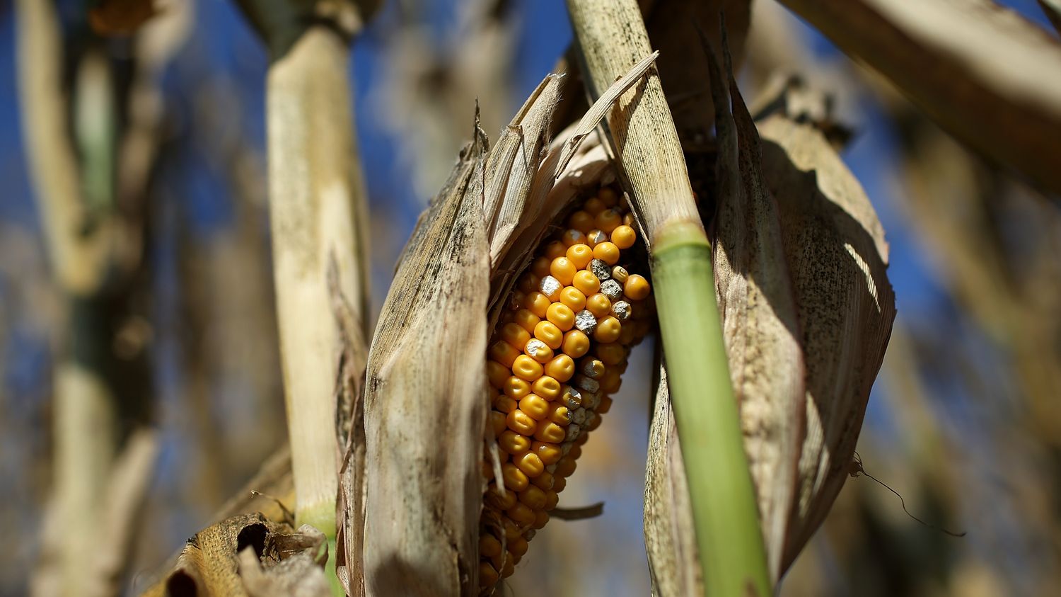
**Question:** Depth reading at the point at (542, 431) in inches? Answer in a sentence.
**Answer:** Relative to the camera, the point at (542, 431) sits at a depth of 12.4 in.

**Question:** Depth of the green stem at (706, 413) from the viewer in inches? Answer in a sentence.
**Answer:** The green stem at (706, 413) is at a depth of 10.8 in.

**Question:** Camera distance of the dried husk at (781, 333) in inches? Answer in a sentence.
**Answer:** The distance from the camera to the dried husk at (781, 333) is 11.7 in.

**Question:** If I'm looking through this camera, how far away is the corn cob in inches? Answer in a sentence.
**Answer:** In camera coordinates, the corn cob has a depth of 12.3 in.

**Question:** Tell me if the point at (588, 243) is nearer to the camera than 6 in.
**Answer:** nope

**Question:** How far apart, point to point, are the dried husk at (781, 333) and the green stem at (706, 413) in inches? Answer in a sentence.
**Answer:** Measured point to point, the dried husk at (781, 333) and the green stem at (706, 413) are 1.6 in apart.

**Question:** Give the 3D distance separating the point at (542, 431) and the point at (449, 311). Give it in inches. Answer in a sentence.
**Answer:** The point at (542, 431) and the point at (449, 311) sit about 1.9 in from each other.

